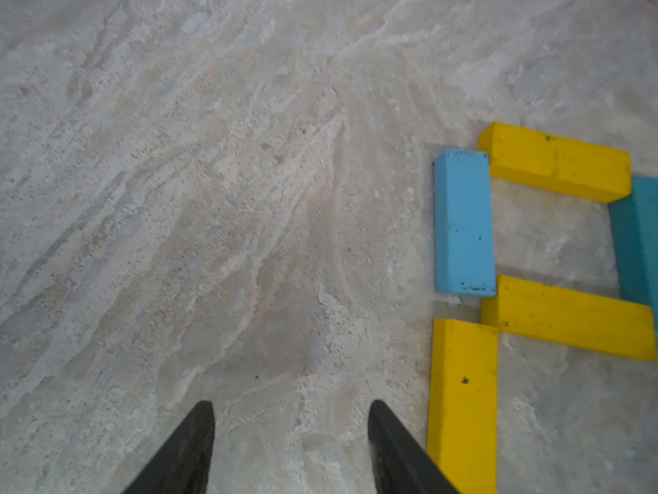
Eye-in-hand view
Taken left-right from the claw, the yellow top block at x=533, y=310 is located 13.9 cm right.
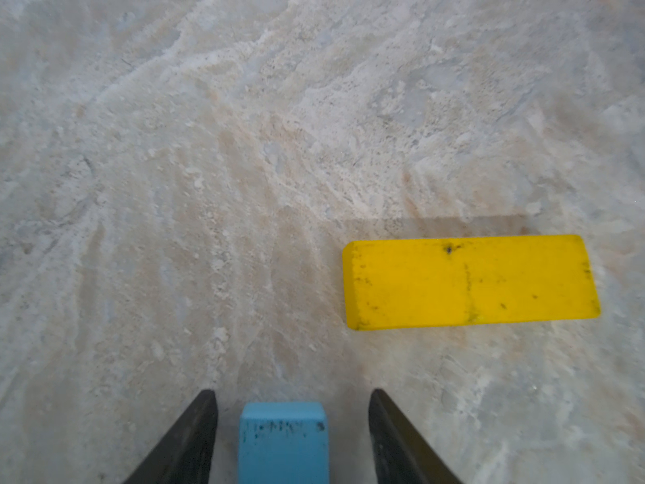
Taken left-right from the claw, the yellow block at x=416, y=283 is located 4.3 cm right.
